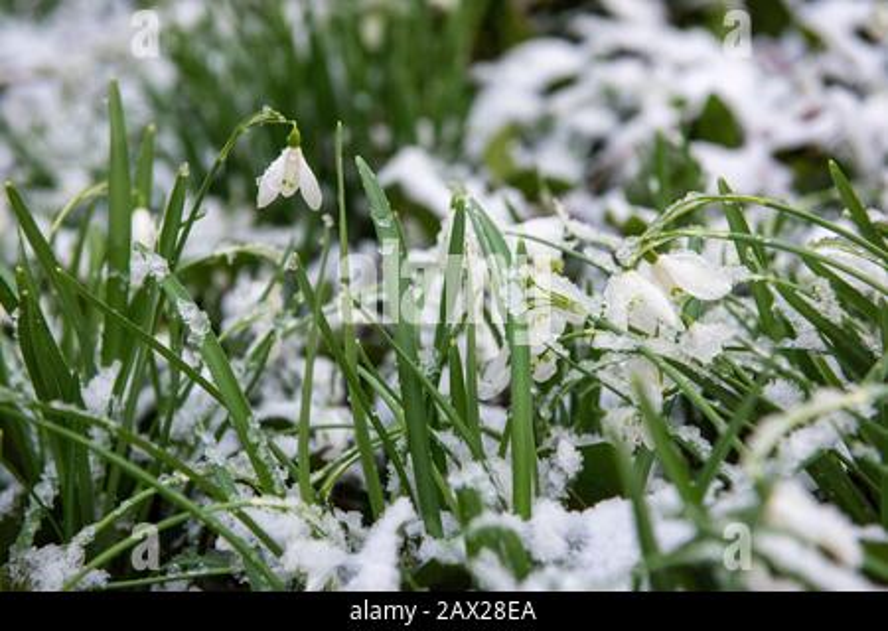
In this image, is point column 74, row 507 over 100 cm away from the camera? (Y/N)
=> N
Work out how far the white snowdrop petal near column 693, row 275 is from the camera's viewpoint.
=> 57.2 cm
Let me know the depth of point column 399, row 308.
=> 58.7 cm
